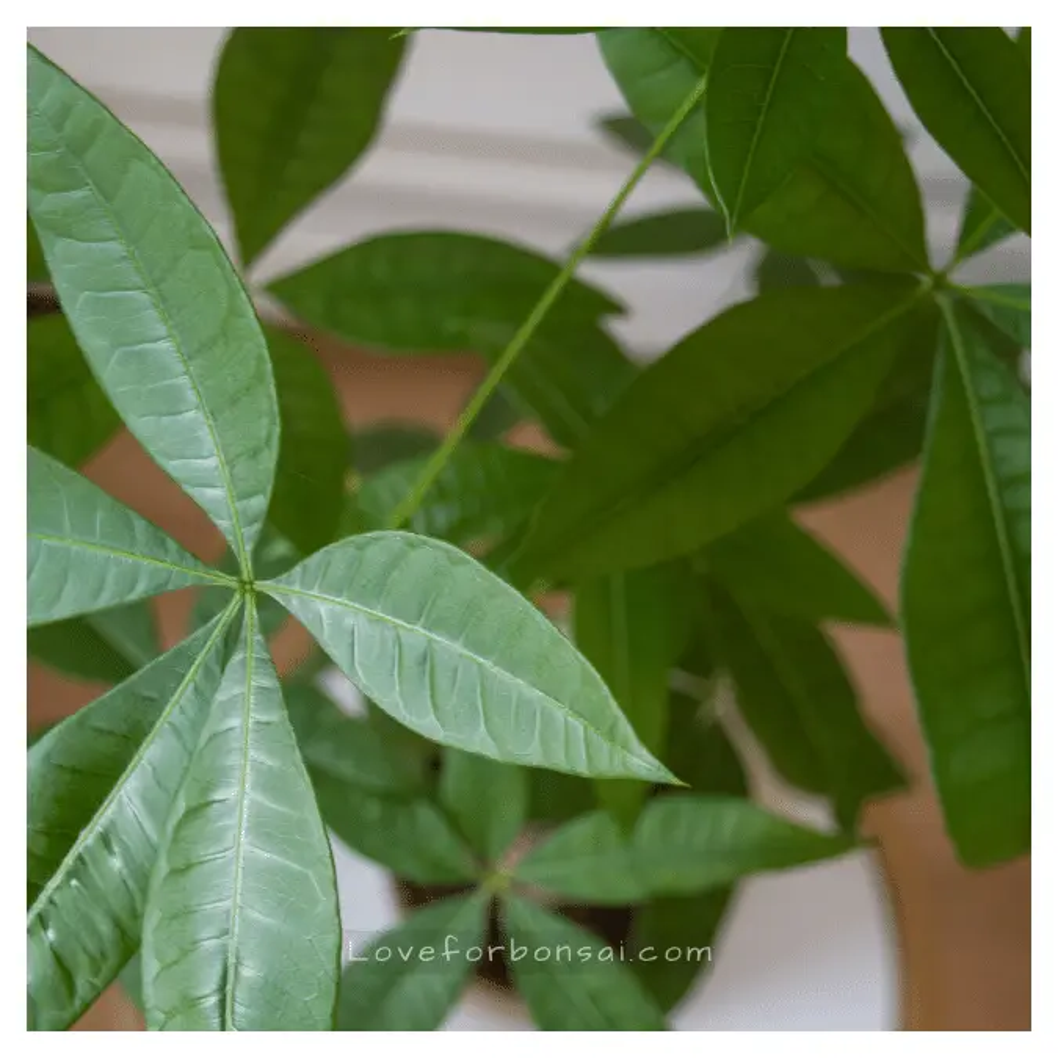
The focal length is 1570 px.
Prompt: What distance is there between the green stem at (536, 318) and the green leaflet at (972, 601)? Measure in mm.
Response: 121

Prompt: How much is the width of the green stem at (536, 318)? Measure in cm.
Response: 0.3

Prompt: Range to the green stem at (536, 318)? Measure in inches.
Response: 12.9

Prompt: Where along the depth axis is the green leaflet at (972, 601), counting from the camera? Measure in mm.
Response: 360

